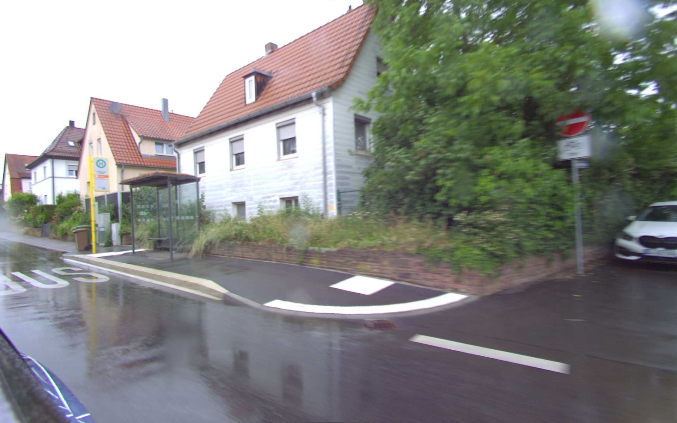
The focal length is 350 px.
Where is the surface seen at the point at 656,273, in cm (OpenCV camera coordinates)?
(665, 127, 724)

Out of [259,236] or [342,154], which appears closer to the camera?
[259,236]

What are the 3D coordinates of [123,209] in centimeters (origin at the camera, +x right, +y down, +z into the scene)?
(-1024, -4, 1719)

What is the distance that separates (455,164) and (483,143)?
78 cm

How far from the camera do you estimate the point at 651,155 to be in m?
9.32

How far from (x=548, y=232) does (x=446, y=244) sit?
2.35 m

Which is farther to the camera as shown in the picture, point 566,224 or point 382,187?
point 382,187

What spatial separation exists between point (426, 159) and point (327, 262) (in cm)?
310

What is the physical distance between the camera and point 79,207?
24655 millimetres

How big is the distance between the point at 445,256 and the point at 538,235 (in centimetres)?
204

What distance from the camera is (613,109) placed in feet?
22.7

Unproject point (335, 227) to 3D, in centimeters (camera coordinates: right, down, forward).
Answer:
(6, 42, 898)

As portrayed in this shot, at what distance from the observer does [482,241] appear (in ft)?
19.7

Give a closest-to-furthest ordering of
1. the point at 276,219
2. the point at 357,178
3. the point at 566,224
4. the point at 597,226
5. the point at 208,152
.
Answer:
the point at 566,224 → the point at 597,226 → the point at 276,219 → the point at 357,178 → the point at 208,152

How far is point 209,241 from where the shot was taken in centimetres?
1110

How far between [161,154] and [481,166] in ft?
78.2

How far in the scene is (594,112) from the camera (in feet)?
23.0

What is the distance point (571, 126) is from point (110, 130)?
86.0ft

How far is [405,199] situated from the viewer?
811 cm

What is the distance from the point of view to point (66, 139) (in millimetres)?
37897

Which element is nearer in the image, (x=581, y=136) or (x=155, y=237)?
(x=581, y=136)

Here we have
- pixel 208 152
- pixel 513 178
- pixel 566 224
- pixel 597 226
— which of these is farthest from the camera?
pixel 208 152

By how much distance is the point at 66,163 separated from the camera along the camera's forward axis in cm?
3563
